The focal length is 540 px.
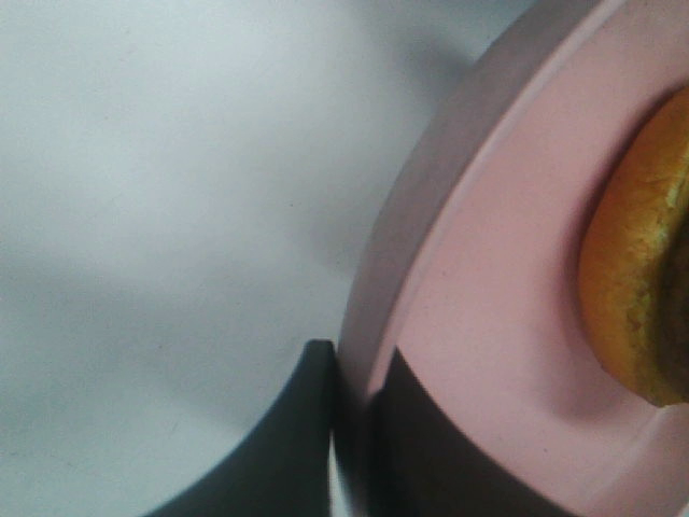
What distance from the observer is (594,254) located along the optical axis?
134mm

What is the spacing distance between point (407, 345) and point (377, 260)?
1.23 inches

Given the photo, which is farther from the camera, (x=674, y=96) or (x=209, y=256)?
(x=209, y=256)

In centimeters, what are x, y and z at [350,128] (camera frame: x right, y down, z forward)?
(0.2, -4.8, 23.7)

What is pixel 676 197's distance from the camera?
12.3 cm

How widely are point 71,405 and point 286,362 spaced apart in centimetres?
9.4

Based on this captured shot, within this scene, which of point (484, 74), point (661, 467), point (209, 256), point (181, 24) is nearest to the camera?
point (484, 74)

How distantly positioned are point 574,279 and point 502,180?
4.4 centimetres

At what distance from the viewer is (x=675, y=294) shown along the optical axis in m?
0.125

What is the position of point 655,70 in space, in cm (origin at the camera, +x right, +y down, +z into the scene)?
(6.8, -3.7, 12.0)

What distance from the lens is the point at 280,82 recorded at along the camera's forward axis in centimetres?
21.3

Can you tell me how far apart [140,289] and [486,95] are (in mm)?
171

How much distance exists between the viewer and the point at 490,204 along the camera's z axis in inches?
4.56

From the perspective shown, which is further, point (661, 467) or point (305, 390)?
point (661, 467)

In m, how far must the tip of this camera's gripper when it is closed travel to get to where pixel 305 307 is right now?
0.140

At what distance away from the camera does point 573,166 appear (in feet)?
0.409

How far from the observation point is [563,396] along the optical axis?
0.148m

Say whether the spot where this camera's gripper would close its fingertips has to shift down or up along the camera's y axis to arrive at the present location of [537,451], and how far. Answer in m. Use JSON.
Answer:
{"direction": "down", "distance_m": 0.027}

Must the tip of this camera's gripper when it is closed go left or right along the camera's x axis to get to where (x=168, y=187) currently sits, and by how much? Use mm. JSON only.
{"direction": "left", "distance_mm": 67}

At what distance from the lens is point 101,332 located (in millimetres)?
211

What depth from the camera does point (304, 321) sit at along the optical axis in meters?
0.262

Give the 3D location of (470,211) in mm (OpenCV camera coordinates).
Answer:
(27, -6, 113)

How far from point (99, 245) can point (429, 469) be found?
165 mm

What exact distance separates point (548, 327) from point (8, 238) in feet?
0.567

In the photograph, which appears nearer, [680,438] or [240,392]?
[680,438]

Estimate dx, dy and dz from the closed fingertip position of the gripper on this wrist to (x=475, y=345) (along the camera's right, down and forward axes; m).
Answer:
(0.031, -0.006, 0.008)

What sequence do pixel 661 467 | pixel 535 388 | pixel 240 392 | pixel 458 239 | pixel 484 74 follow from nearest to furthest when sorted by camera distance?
1. pixel 484 74
2. pixel 458 239
3. pixel 535 388
4. pixel 661 467
5. pixel 240 392
